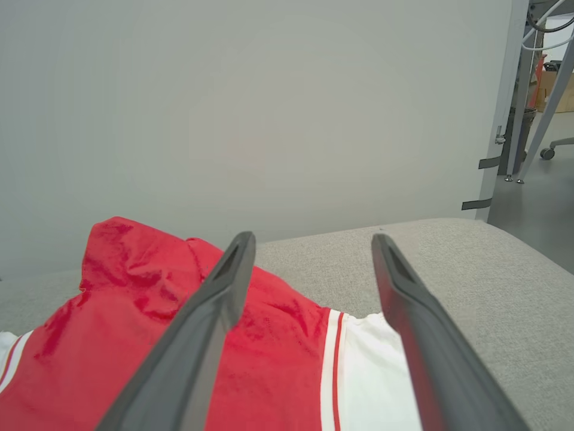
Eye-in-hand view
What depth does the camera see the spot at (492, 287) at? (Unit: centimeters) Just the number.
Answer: 29
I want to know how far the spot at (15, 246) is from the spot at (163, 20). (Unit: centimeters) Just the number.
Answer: 58
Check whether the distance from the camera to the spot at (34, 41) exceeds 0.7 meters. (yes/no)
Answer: no
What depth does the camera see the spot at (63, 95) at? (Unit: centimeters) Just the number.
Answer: 50
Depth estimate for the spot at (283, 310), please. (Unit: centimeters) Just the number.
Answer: 27
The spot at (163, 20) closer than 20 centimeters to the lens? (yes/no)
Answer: no
